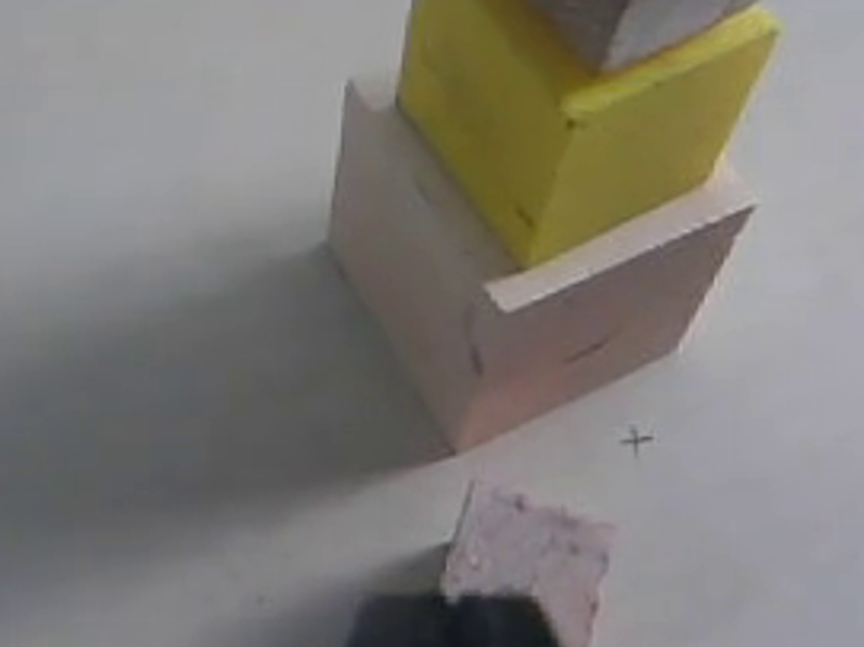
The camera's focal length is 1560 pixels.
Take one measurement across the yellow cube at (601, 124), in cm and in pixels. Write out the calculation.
Actual span ≈ 7.9 cm
Edges: (404, 71), (715, 155)
Span in the image = √((715 - 404)² + (155 - 71)²) = 322 px
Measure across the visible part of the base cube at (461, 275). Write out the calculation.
Actual span ≈ 10.7 cm
Edges: (329, 243), (685, 330)
Span in the image = √((685 - 329)² + (330 - 243)²) = 366 px
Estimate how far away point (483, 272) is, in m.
0.38
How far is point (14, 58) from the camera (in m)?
0.49
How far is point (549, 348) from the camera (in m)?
0.41
